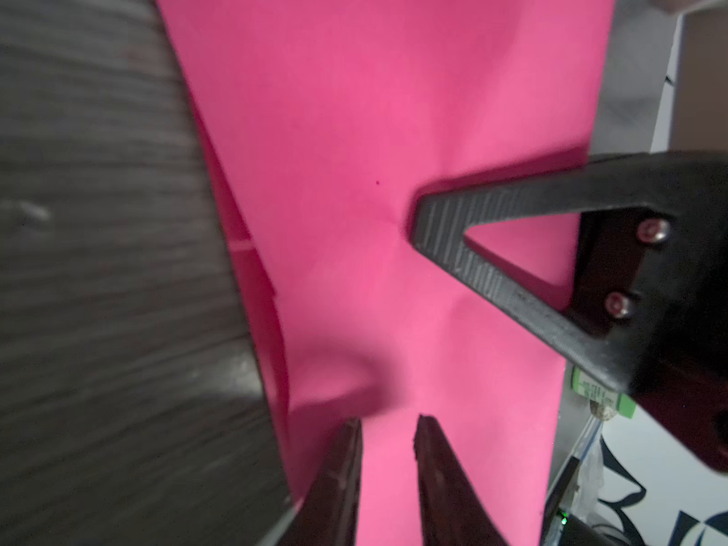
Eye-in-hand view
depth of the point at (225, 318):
6.5 cm
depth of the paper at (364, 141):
6.9 cm
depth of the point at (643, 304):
7.4 cm
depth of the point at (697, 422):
6.8 cm
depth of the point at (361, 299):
8.2 cm
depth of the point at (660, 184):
6.7 cm
